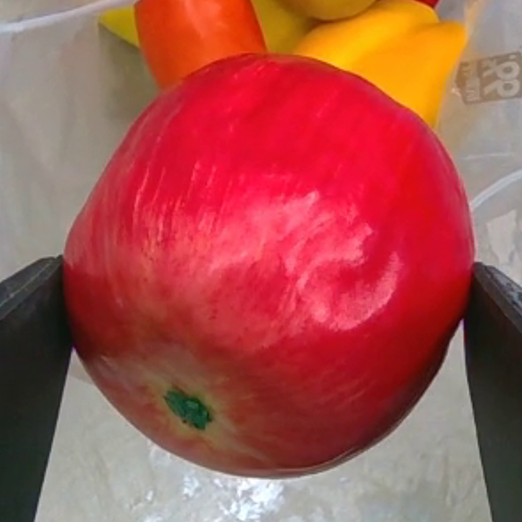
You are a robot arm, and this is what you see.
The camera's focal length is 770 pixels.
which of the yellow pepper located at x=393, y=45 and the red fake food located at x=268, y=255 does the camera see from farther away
the yellow pepper

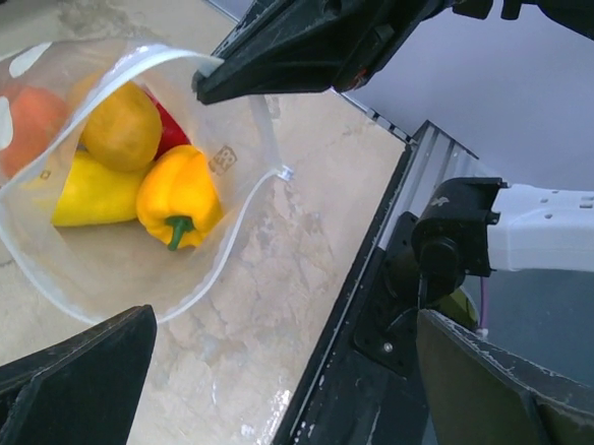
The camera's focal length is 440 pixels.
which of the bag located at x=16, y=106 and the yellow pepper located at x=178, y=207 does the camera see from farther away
the yellow pepper

